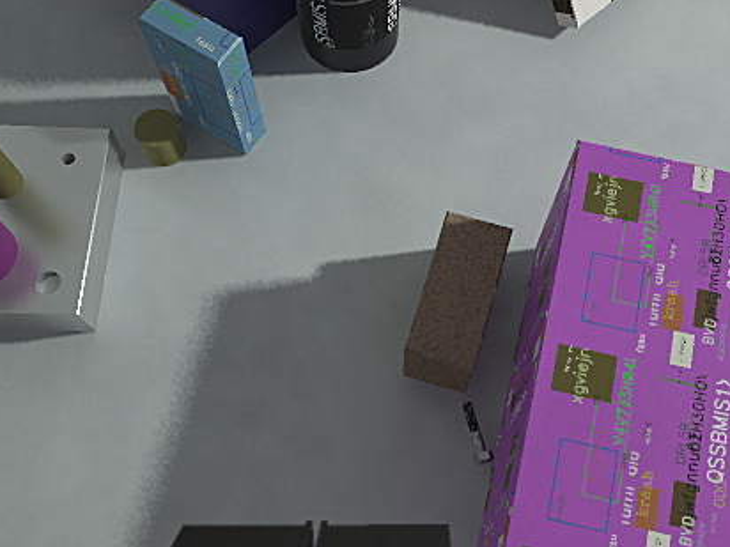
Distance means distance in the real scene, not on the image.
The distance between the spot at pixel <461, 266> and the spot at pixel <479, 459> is 68 mm.
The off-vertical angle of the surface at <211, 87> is 0 deg.
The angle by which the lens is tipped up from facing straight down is 23 deg.
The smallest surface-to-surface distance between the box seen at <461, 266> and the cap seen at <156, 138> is 111 mm.
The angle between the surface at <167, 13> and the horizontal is 0 deg.
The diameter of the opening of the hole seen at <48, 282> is 9 mm.
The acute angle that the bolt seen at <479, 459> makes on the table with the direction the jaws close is 75 deg.
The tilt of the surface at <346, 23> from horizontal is 90 deg.
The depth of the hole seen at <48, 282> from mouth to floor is 4 mm.
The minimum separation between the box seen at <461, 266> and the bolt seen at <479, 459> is 4 mm.
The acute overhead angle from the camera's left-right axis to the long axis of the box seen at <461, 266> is 73 deg.
